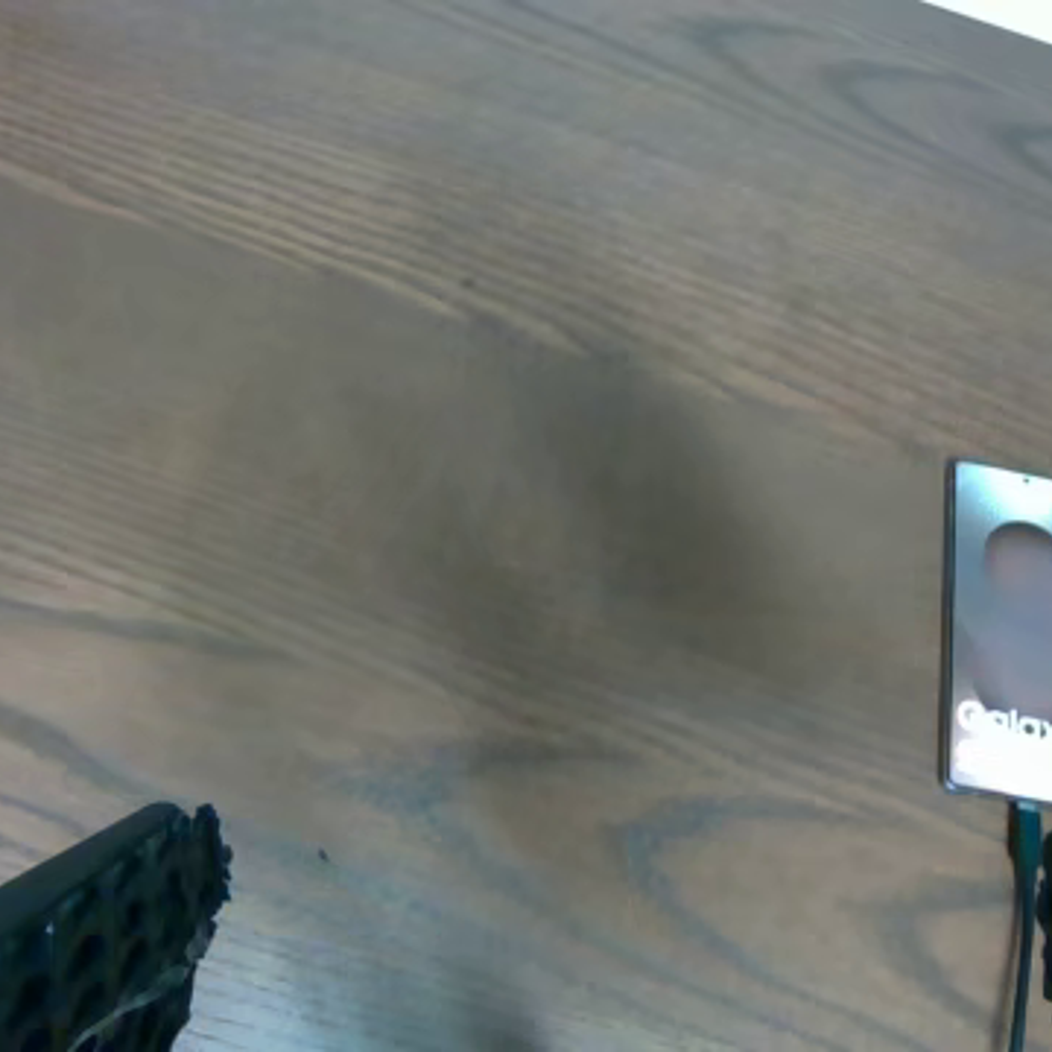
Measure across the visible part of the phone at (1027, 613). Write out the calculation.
Physical size ≈ 15.9 cm
Endpoints: (1027, 474), (1027, 799)
Apparent size = 799 - 474 = 325 px
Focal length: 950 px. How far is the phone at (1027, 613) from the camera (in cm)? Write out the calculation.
Depth = focal length × physical size / apparent size = 950 × 15.9 / 325 = 46.5 cm
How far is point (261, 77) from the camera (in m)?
0.50
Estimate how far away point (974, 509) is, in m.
0.46
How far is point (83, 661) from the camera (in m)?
0.37
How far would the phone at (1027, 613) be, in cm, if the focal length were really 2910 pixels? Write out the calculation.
Depth = focal length × physical size / apparent size = 2910 × 15.9 / 325 = 142.4 cm
